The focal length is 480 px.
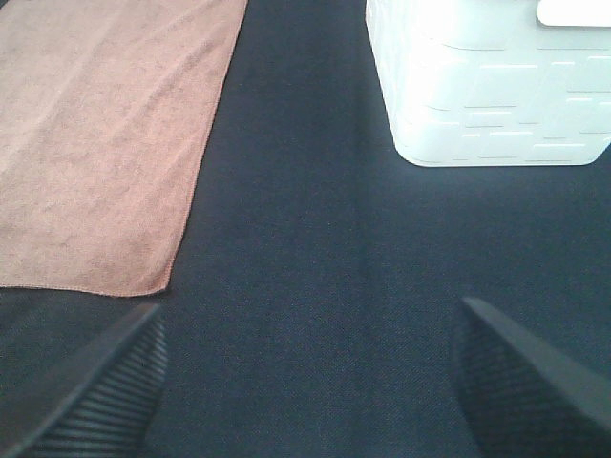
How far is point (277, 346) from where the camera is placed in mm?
358

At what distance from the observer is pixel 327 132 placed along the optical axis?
0.510 m

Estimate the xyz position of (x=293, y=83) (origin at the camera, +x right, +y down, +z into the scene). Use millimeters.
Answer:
(-14, -152, 561)

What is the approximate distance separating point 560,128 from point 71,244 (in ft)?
1.436

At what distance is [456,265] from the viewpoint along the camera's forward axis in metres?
0.404

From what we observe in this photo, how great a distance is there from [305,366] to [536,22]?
294 mm

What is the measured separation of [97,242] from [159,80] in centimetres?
22.9

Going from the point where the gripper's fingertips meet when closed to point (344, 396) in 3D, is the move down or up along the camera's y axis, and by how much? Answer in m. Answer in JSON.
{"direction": "down", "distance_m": 0.098}

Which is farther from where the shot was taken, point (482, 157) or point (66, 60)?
point (66, 60)

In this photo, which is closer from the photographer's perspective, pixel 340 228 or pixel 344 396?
pixel 344 396

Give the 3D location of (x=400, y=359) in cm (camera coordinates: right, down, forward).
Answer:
(7.0, 10.8, 35.3)

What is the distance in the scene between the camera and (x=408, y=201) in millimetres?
450

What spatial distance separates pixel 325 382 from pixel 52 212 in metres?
0.284

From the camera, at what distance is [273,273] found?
39.8 centimetres

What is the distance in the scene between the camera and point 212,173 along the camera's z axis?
46.8 centimetres

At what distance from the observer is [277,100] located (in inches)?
21.28

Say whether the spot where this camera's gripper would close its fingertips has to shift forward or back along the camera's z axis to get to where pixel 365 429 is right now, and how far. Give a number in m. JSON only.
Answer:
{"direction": "forward", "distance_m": 0.202}

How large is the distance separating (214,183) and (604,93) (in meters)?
0.345

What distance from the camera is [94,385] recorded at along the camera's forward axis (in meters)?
0.083

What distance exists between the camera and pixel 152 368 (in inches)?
4.29

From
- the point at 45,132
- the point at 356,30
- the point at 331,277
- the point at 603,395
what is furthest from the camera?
the point at 356,30

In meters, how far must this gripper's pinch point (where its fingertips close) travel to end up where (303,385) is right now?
0.238

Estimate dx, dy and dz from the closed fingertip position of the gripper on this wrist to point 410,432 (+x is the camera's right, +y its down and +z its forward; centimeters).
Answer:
(7.0, 11.6, 20.1)

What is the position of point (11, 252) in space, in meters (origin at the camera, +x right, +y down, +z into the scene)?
(-0.245, 0.033, 0.403)

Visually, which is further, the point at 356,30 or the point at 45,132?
the point at 356,30

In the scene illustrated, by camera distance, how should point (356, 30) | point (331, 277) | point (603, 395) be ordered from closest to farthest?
point (603, 395), point (331, 277), point (356, 30)

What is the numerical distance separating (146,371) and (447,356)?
0.967 feet
